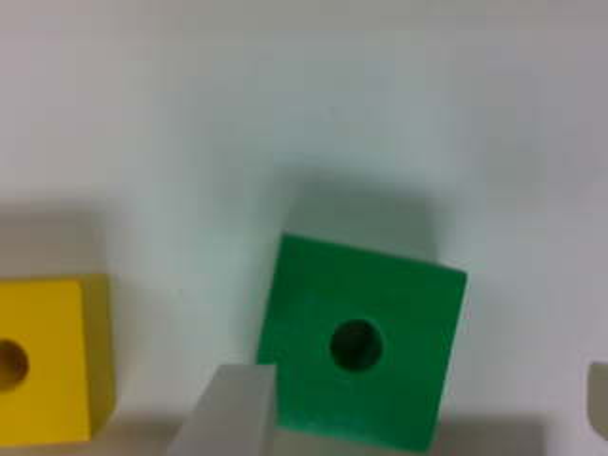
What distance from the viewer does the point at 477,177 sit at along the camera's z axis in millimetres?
213

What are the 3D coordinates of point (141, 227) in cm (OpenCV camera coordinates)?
(-5.8, 0.0, 20.6)

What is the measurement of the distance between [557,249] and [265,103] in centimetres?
12.0

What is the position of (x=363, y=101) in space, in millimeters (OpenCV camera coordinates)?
(21, -45, 209)

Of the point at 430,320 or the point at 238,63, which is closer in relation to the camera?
the point at 430,320

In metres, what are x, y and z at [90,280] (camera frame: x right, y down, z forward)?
(-0.069, 0.017, 0.188)

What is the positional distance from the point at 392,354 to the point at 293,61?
10.6 centimetres

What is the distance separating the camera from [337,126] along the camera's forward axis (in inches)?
8.22

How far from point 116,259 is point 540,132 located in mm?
159

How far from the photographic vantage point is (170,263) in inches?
8.15

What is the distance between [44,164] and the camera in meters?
0.20

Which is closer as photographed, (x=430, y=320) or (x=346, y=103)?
(x=430, y=320)

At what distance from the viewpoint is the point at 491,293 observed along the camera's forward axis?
0.21m

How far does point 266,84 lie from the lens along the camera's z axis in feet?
0.68

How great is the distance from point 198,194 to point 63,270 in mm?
54

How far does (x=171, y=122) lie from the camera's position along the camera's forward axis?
205 millimetres

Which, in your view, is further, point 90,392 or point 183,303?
point 183,303

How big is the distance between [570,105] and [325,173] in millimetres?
93

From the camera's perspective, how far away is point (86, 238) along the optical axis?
0.20 meters

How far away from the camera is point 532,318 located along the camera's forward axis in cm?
21.7

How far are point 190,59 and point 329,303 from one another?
0.10m
